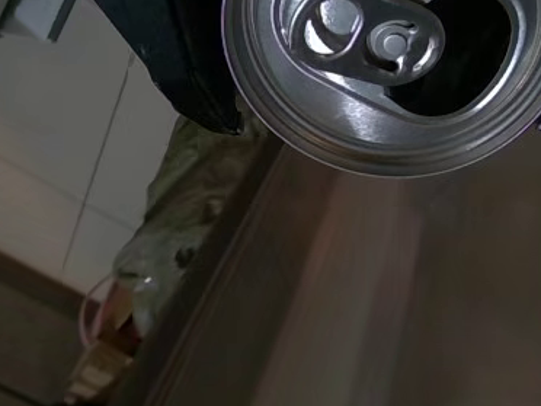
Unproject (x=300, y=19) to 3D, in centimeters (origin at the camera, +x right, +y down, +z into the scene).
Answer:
(0.4, -2.6, 8.0)

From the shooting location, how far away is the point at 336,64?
0.08 meters

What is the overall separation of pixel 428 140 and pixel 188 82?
0.04 m

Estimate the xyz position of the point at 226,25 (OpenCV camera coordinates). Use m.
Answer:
(-0.006, -0.026, 0.084)

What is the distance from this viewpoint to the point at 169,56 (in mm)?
86

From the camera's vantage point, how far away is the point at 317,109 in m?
0.09

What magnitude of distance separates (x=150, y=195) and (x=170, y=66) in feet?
2.50

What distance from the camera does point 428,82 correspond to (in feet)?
0.28

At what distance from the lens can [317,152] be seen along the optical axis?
0.323ft

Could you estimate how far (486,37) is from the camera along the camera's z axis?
0.08 metres

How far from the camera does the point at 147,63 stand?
88 mm

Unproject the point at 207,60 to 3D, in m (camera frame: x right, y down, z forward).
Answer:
(-0.010, -0.022, 0.091)

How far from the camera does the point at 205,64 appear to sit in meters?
0.09

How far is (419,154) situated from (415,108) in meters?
0.01

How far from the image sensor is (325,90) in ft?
0.30

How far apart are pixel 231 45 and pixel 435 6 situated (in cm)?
3.0
